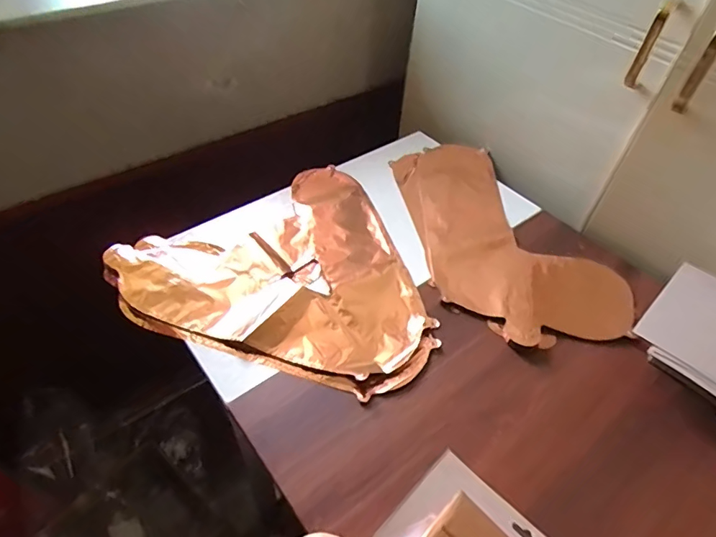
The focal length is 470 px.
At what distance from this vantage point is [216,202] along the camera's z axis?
0.996 meters

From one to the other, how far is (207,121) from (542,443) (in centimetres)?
86.7

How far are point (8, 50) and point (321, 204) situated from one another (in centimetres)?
45.7

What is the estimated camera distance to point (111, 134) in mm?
889

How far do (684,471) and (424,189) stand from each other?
49.9 cm

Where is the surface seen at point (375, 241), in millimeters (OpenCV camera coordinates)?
(24, -40, 694)

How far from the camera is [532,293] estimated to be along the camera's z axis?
641 mm

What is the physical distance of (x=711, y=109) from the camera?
72.3cm

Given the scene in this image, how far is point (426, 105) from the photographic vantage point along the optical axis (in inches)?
39.83

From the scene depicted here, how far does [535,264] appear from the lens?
0.682m

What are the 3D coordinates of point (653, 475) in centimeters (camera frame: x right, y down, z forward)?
(30.0, 21.2, 49.8)

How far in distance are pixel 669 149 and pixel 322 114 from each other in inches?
25.94

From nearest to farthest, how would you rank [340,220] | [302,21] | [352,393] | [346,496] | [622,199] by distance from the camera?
[346,496]
[352,393]
[340,220]
[622,199]
[302,21]

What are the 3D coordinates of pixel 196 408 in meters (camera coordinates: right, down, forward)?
(-0.444, 0.384, 1.263)

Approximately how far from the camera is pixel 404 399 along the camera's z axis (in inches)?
20.82

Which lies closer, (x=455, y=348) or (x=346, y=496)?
(x=346, y=496)

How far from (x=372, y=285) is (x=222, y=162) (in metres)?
0.492

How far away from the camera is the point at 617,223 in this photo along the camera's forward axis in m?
0.854

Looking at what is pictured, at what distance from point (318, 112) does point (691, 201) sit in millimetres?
722

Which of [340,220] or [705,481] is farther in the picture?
[340,220]

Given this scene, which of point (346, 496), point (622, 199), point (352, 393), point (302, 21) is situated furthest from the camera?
point (302, 21)

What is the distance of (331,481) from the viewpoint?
46.3 cm
